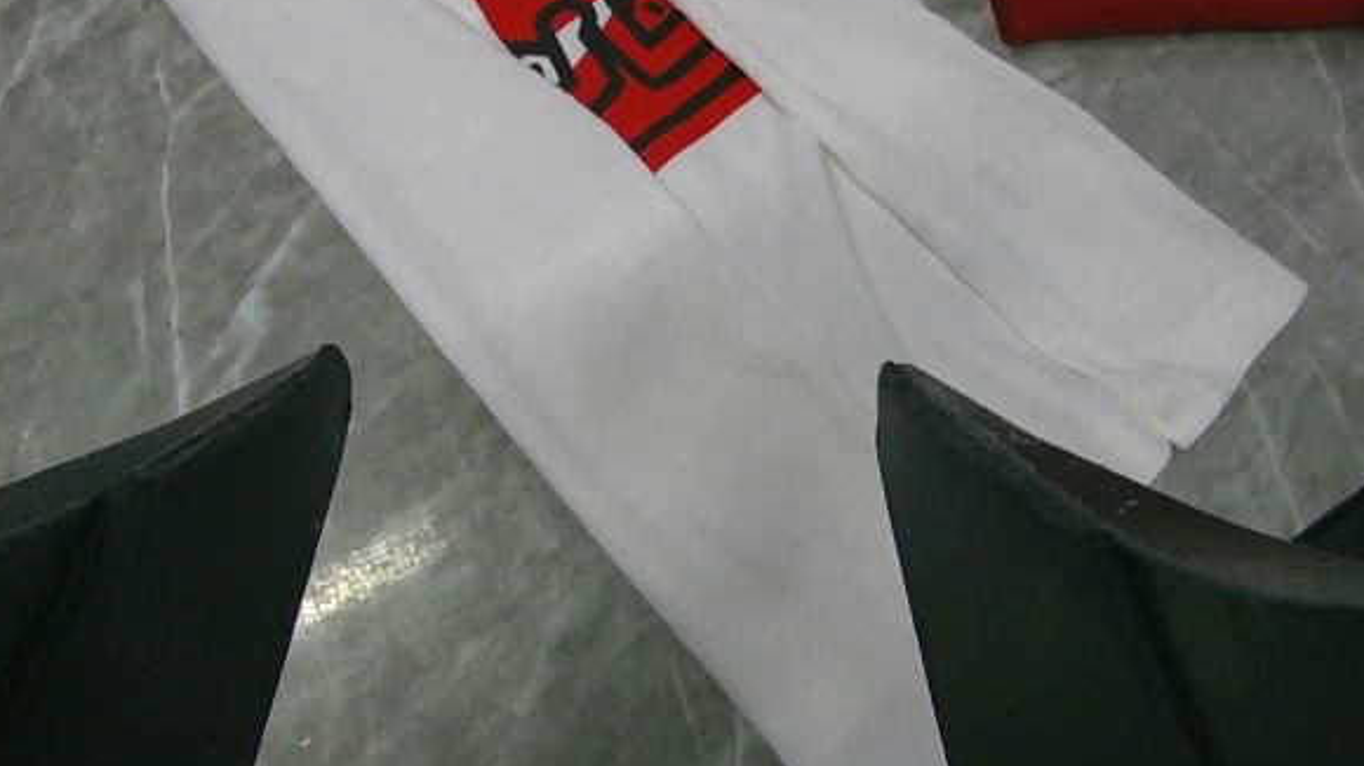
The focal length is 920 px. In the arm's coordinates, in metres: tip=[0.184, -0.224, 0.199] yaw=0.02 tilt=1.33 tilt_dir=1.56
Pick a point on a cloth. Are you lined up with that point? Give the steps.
Cloth: pixel (678, 318)
Spot straight below the gripper: (568, 552)
Gap right in the picture ~ 0.038 m
Gap up in the picture ~ 0.087 m
Picture right, in the arm's axes = (cos(yaw), sin(yaw)) = (cos(0.02), sin(0.02)) = (1.000, 0.020)
Picture up, in the arm's axes = (-sin(yaw), cos(yaw)) = (-0.020, 1.000)
Move = gap right * picture right + gap up * picture up = 0.038 * (1.000, 0.020) + 0.087 * (-0.020, 1.000) = (0.036, 0.088) m
Goal = tip + move = (0.184, -0.224) + (0.036, 0.088) = (0.220, -0.136) m
Length of the move = sqrt(0.036**2 + 0.088**2) = 0.095 m
Lined up (within 0.02 m)? 0.095 >= 0.02, so no
